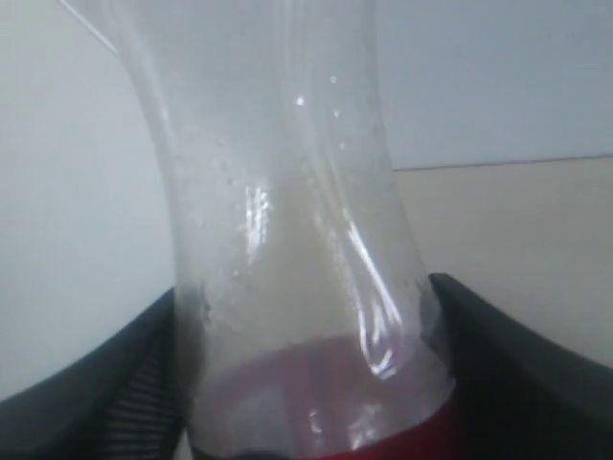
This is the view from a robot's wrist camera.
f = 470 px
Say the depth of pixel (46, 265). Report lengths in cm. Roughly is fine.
approx. 72 cm
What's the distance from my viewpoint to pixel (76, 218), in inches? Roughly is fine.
approx. 27 in
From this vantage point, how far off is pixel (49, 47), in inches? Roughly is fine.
approx. 20 in
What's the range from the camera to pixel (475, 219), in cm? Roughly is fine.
approx. 53 cm
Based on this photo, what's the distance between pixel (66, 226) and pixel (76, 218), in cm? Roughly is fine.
approx. 2 cm
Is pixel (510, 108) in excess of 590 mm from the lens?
no
